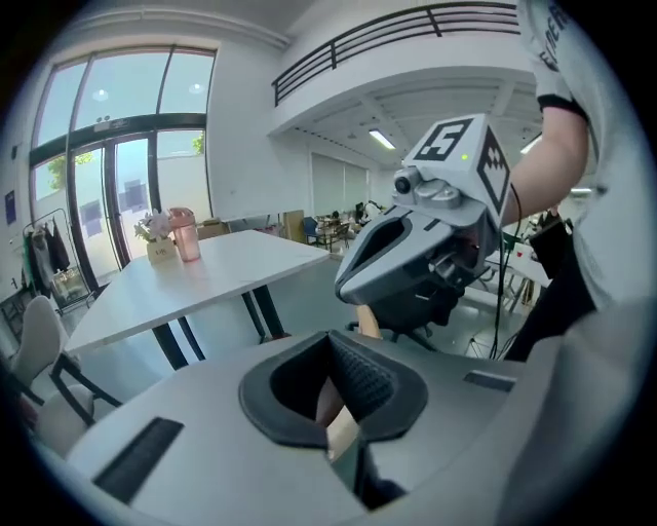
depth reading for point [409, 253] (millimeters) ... 100
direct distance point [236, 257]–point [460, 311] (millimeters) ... 1844
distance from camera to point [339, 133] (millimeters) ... 3413
